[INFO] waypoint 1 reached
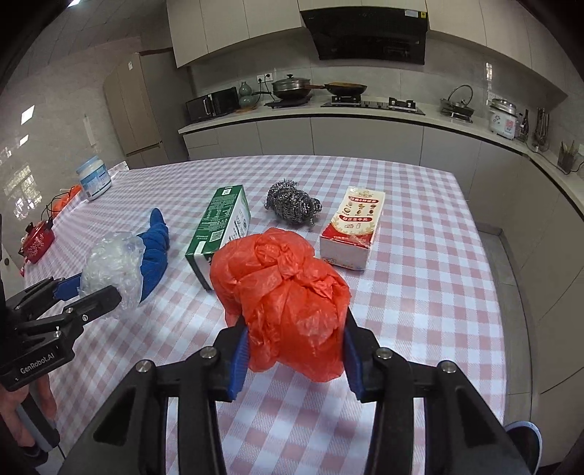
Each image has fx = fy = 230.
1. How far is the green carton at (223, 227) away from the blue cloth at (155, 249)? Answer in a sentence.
Going straight from the green carton at (223, 227) to the blue cloth at (155, 249) covers 112 millimetres.
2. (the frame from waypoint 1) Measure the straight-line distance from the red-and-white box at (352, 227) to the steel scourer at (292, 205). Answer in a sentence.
distance from the red-and-white box at (352, 227) to the steel scourer at (292, 205) is roughly 84 millimetres
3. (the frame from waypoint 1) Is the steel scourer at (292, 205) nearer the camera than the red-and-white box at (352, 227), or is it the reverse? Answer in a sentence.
Out of the steel scourer at (292, 205) and the red-and-white box at (352, 227), closest to the camera is the red-and-white box.
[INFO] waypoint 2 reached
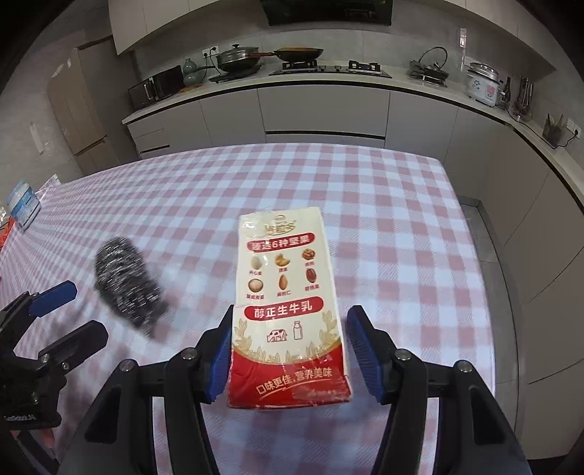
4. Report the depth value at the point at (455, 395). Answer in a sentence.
The estimated depth of the point at (455, 395) from the camera is 45 millimetres.
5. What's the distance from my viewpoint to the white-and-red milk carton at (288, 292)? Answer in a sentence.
The scene depth at the white-and-red milk carton at (288, 292) is 98 millimetres.
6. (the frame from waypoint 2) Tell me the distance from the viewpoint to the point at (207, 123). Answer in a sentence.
The image puts the point at (207, 123) at a depth of 1300 millimetres.
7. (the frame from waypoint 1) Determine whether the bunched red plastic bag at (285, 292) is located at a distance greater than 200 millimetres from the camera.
no
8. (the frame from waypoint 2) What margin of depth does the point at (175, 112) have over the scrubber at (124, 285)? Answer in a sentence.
The extra depth of the point at (175, 112) over the scrubber at (124, 285) is 1119 millimetres.
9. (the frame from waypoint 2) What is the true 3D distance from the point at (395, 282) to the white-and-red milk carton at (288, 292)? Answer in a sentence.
From the point at (395, 282) to the white-and-red milk carton at (288, 292) it is 77 millimetres.
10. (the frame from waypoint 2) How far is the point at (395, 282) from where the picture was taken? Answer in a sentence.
Along the camera's viewing axis, the point at (395, 282) is 135 millimetres out.
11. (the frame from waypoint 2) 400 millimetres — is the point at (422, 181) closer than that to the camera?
yes
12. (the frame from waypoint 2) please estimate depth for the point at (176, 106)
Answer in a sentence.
From the lens, the point at (176, 106) is about 1192 millimetres away.
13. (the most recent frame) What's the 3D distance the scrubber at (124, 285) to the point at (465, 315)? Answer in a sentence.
Measured point to point, the scrubber at (124, 285) and the point at (465, 315) are 224 millimetres apart.
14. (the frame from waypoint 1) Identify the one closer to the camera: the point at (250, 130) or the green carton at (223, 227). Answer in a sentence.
Between the point at (250, 130) and the green carton at (223, 227), the one closer to the camera is the green carton at (223, 227).
